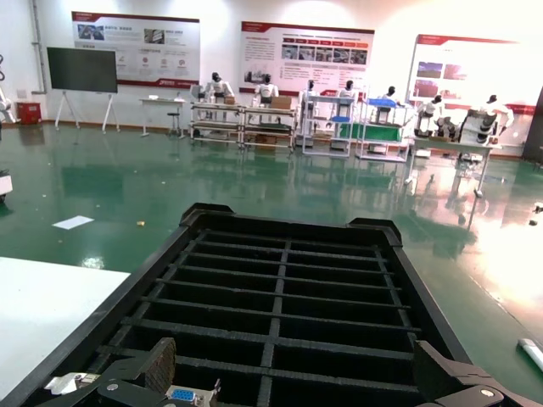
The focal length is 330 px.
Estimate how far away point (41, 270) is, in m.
0.634
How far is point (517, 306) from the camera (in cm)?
204.1
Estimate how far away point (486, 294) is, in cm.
214.2
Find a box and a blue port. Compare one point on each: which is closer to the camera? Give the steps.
Box: at (29, 112), depth ~ 613.8 cm
Blue port: at (180, 394), depth ~ 22.2 cm
Compare the depths: 22.2 < 613.8
Answer: blue port
